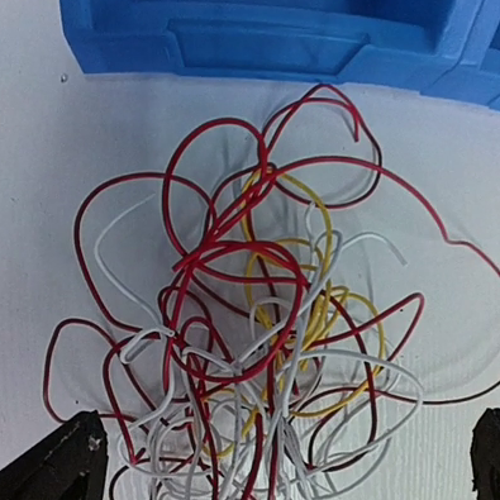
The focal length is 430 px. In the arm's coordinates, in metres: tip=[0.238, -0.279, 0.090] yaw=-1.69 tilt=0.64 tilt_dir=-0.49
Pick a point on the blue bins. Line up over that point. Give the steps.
Blue bins: at (277, 39)
Going straight down, the gripper lands at: (242, 383)
Gap right in the image ~ 0.006 m
Gap up in the image ~ 0.128 m
Image right, in the arm's axes = (cos(yaw), sin(yaw)) = (cos(-1.69), sin(-1.69)) = (-0.119, -0.993)
Image up, in the arm's axes = (-sin(yaw), cos(yaw)) = (0.993, -0.119)
Move = gap right * image right + gap up * image up = 0.006 * (-0.119, -0.993) + 0.128 * (0.993, -0.119) = (0.126, -0.021) m
New position = tip + move = (0.238, -0.279) + (0.126, -0.021) = (0.364, -0.300) m
Distance to move = sqrt(0.126**2 + (-0.021)**2) = 0.128 m
Lined up to begin with (within 0.02 m)? 0.128 >= 0.02, so no
